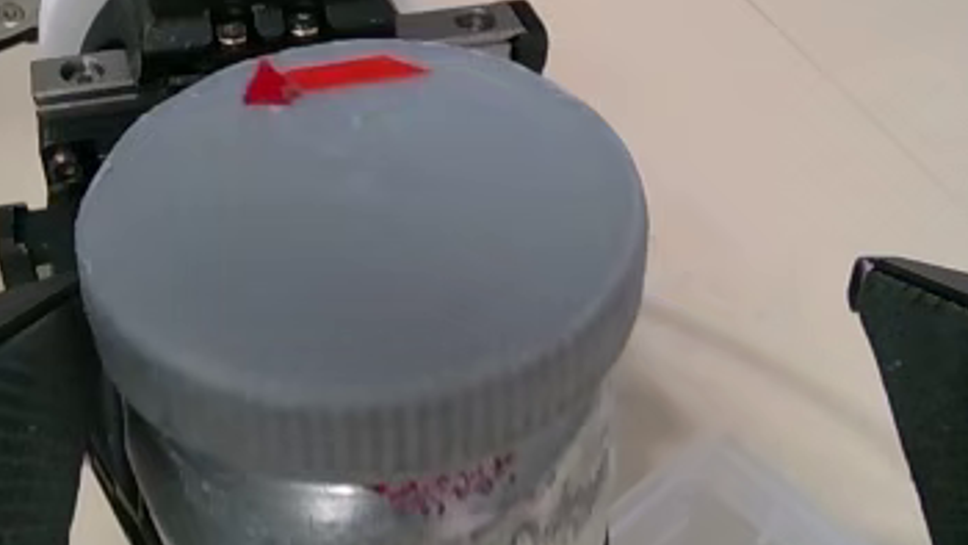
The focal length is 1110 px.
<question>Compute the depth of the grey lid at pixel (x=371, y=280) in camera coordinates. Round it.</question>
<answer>approximately 8 cm</answer>
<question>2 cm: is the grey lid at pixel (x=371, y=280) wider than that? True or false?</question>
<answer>true</answer>
